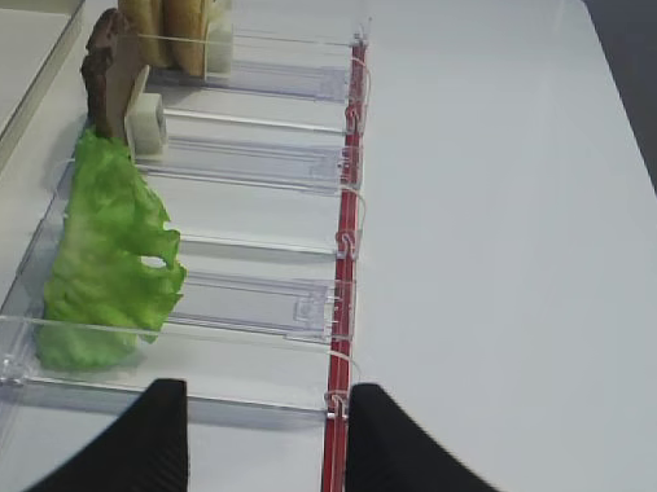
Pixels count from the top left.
Seen from the camera, the lettuce at x=100, y=284 lies at a depth of 30.3 cm.
The lateral correction needed for the lettuce at x=100, y=284 is to the left.
